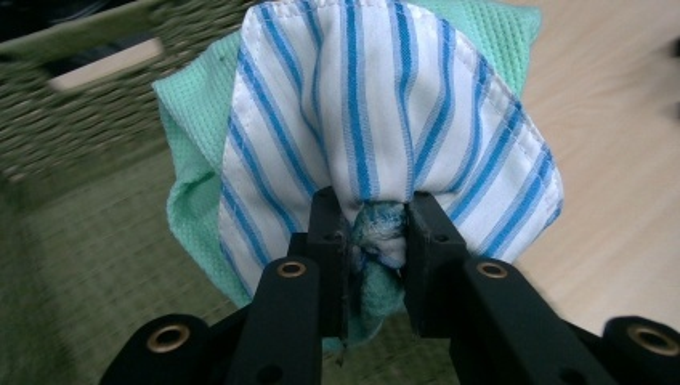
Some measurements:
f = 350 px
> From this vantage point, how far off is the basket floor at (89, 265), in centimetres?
Around 27.6 centimetres.
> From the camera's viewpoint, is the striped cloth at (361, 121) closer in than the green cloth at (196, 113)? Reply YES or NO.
YES
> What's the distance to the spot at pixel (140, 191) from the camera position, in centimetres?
Roughly 30.5 centimetres from the viewpoint.
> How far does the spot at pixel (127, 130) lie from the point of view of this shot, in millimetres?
Close to 324 millimetres.
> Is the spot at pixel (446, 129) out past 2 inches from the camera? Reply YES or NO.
YES
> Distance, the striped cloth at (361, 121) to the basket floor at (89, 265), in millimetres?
About 287 millimetres apart.
